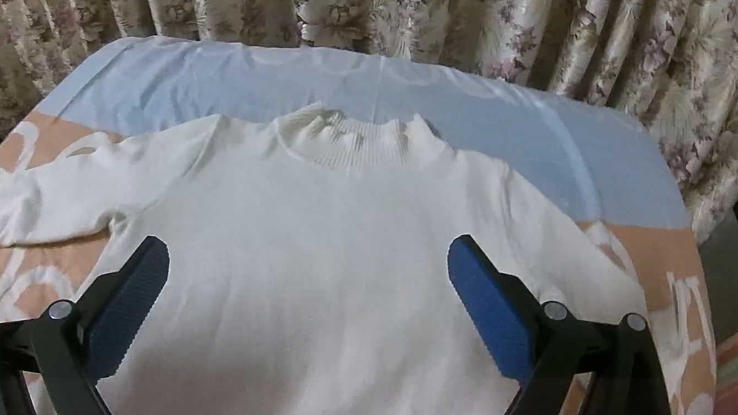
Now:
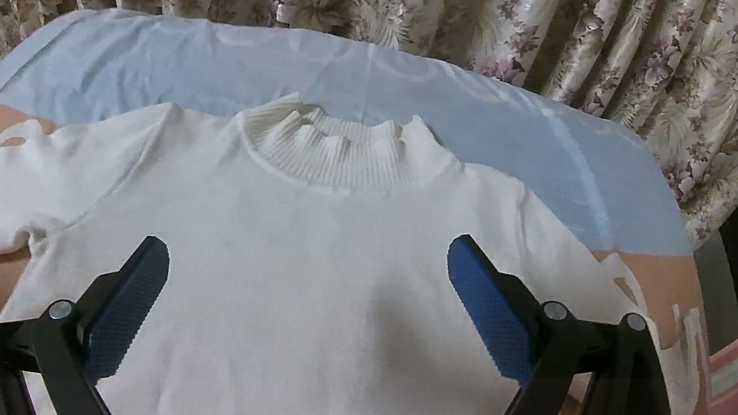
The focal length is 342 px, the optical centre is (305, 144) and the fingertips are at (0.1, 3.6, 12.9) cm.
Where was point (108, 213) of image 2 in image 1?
[176, 198]
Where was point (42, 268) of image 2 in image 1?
[121, 243]
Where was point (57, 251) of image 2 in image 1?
[135, 229]
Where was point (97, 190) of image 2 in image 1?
[165, 181]
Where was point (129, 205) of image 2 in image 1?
[193, 190]
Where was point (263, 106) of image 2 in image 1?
[293, 113]
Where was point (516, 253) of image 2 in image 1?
[501, 220]
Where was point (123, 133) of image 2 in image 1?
[182, 139]
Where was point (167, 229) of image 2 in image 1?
[221, 210]
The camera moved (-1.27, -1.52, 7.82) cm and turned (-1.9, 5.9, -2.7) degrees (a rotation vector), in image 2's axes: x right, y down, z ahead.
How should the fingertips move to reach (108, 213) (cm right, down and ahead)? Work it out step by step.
In image 1: (176, 198)
Lens distortion: too large to triangulate
Depth by eye ≈ 20.7 cm
Right of the camera ≈ -13.8 cm
Down from the camera ≈ 4.9 cm
From the fingertips = (right, down, depth) - fingertips = (-13.8, 4.9, 20.7) - (0.1, 3.6, 12.9) = (-13.9, 1.3, 7.8) cm
Would the fingertips close on that exact spot? no
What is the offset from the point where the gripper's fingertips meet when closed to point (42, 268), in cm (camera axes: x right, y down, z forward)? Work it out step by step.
In image 1: (121, 243)
Lens distortion: too large to triangulate
Depth by eye ≈ 17.1 cm
Right of the camera ≈ -18.1 cm
Down from the camera ≈ 8.6 cm
From the fingertips = (right, down, depth) - fingertips = (-18.1, 8.6, 17.1) - (0.1, 3.6, 12.9) = (-18.2, 5.0, 4.2) cm
Would the fingertips close on that exact spot? no
